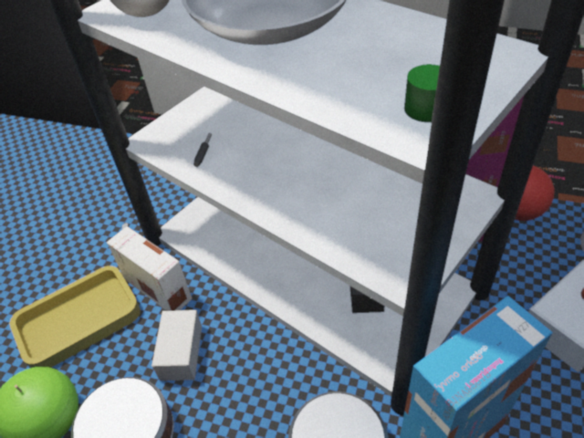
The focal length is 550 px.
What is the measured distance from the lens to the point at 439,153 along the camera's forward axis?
27.9 centimetres

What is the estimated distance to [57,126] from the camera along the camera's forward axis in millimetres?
849

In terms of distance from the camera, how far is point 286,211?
486mm

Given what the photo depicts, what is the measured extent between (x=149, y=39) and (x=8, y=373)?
0.37 metres

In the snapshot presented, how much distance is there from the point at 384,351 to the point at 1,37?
1.42 meters

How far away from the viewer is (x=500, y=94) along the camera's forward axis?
351 mm

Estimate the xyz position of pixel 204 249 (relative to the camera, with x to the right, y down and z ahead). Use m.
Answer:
(-0.102, 0.036, 0.645)

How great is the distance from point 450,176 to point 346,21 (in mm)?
196

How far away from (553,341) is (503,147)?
0.19m

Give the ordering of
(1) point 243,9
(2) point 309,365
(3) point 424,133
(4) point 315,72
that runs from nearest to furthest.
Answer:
1. (3) point 424,133
2. (4) point 315,72
3. (1) point 243,9
4. (2) point 309,365

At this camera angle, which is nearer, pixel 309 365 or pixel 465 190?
pixel 465 190

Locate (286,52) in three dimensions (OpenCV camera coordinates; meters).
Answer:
(-0.004, -0.122, 0.402)

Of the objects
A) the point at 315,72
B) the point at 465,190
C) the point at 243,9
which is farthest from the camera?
the point at 465,190

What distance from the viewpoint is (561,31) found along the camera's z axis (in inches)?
14.17

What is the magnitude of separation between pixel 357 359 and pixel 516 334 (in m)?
0.19

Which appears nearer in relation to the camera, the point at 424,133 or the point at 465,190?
the point at 424,133

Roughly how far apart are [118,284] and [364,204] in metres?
0.31

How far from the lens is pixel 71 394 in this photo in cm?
49.9

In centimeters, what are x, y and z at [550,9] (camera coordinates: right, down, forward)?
(16.8, -13.6, 35.9)

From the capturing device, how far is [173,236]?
2.173ft

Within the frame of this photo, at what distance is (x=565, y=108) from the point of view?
2128mm

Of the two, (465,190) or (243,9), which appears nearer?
(243,9)

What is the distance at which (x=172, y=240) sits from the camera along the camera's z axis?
658mm
